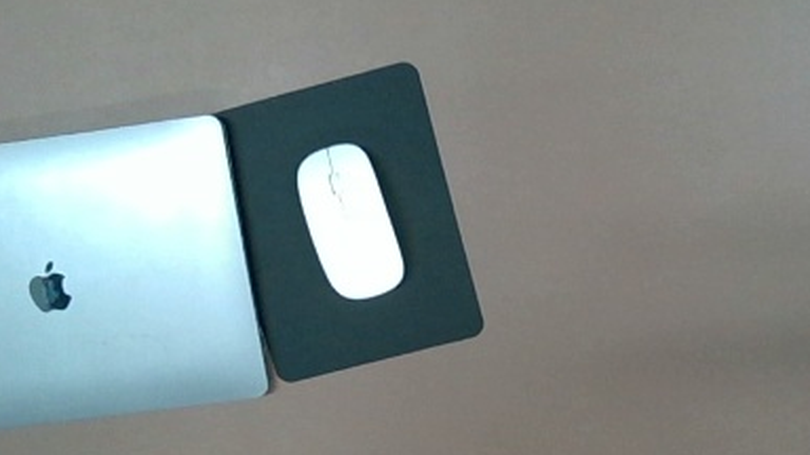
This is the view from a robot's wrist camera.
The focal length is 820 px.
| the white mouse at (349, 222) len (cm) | 11.2 |
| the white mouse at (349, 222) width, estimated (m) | 0.058 |
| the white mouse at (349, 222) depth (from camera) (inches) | 23.2 |
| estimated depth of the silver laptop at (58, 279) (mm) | 603 |
